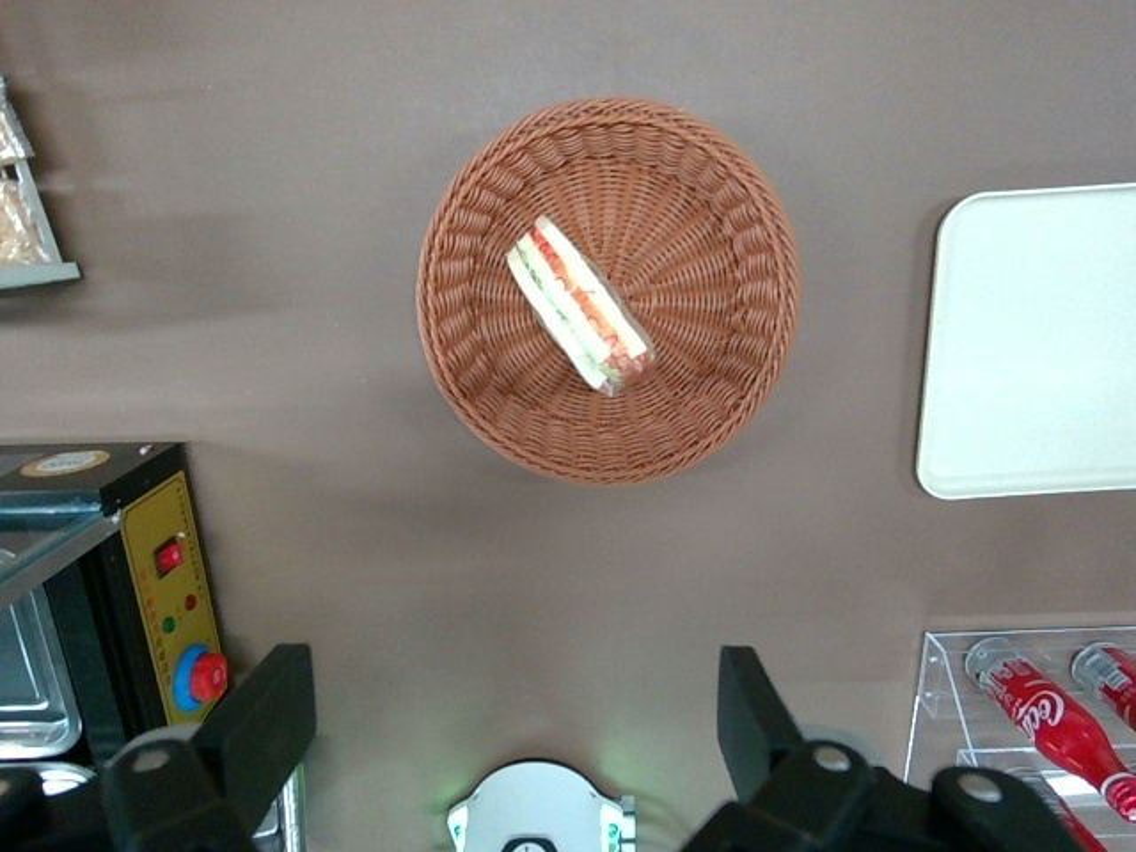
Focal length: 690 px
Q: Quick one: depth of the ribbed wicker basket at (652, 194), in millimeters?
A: 543 mm
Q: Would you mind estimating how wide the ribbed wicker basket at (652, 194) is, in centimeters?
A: 28.9 cm
